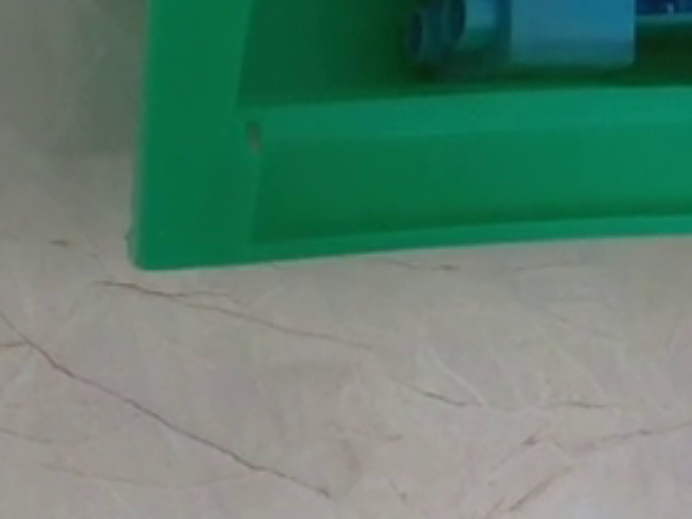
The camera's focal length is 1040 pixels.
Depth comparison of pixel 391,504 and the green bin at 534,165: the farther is pixel 391,504.
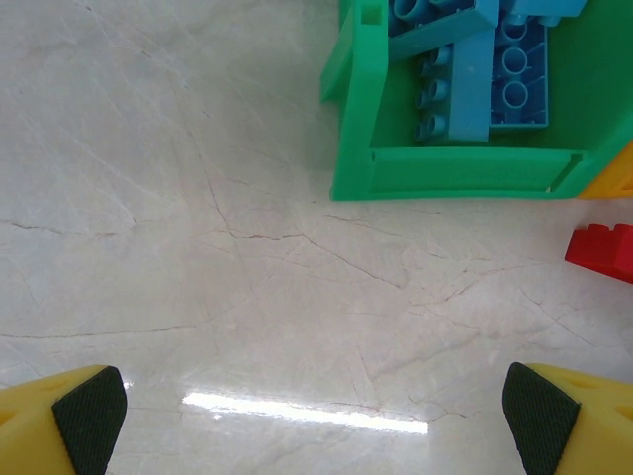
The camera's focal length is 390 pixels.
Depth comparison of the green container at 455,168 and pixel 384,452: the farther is pixel 384,452.
